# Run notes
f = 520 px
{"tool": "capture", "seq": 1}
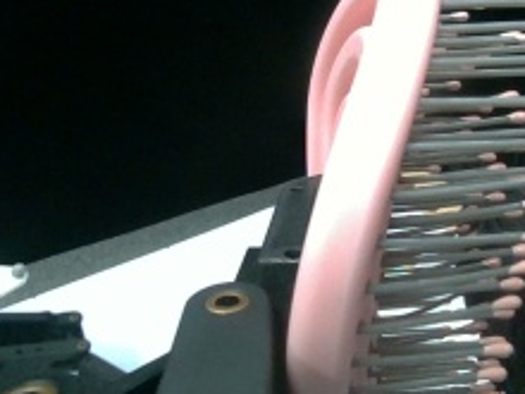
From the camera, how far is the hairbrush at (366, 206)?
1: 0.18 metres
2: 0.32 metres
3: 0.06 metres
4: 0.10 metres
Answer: 3
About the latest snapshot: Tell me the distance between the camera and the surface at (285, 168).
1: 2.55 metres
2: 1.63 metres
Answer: 2
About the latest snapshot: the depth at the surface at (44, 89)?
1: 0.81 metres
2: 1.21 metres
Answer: 2
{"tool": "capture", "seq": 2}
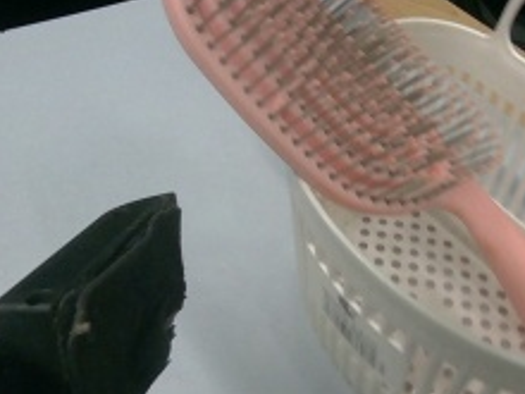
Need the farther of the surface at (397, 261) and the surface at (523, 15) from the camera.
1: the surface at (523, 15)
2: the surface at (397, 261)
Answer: 1
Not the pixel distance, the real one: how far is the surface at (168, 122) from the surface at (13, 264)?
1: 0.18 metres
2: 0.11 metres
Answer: 2
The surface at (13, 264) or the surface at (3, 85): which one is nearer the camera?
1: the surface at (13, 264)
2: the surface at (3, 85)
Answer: 1
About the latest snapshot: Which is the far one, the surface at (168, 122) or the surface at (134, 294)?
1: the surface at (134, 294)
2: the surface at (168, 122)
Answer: 2
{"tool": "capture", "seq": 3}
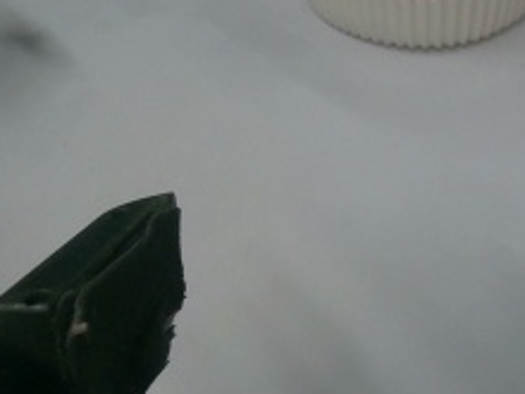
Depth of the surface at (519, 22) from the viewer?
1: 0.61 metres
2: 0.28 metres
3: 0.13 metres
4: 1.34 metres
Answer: 2
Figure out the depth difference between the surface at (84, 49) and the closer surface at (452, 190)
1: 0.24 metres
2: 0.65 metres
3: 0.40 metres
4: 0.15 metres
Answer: 4
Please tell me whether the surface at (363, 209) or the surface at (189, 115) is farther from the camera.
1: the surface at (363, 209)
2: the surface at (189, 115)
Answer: 2
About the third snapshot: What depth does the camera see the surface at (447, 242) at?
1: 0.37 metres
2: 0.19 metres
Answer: 2
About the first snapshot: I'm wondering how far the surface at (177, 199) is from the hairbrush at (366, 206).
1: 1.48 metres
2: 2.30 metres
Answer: 1
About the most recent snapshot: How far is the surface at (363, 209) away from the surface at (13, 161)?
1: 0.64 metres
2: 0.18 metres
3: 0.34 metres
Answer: 2
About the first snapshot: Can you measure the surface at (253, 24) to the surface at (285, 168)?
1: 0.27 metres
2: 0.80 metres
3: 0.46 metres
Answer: 3
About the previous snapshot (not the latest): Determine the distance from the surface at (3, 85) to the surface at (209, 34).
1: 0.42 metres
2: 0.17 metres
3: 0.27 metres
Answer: 3
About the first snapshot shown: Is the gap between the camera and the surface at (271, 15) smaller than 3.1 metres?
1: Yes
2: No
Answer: 1
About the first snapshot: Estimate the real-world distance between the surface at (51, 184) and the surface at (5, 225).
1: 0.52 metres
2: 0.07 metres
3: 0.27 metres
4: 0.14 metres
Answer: 4
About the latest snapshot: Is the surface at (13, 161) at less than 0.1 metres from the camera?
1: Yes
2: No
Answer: 2
